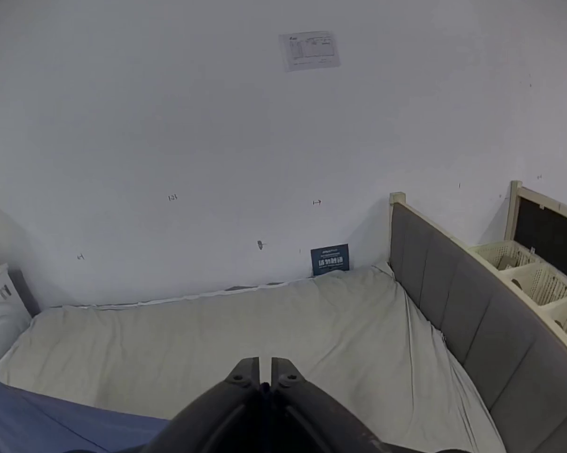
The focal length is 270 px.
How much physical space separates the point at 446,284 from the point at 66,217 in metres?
1.638

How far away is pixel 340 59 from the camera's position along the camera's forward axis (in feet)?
3.067

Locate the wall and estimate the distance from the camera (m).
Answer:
(160, 102), 0.943 m

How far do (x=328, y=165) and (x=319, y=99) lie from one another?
0.901 feet

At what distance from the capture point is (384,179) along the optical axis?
1.114m

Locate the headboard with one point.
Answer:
(502,353)

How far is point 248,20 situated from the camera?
855mm

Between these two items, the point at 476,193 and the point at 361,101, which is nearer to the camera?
the point at 361,101

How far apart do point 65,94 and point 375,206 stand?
153.2 centimetres

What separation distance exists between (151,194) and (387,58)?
3.826 feet

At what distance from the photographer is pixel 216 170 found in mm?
1060

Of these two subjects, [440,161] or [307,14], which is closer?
[307,14]

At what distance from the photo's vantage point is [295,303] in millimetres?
1014

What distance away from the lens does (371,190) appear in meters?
1.128

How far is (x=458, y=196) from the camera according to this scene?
3.796 ft

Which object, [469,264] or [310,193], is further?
[310,193]

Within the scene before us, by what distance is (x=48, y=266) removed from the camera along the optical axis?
3.753 feet

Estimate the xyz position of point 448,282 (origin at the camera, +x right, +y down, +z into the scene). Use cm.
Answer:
(46.8, 14.9, 65.4)

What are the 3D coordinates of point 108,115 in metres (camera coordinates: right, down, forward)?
(-0.745, -0.497, 0.934)
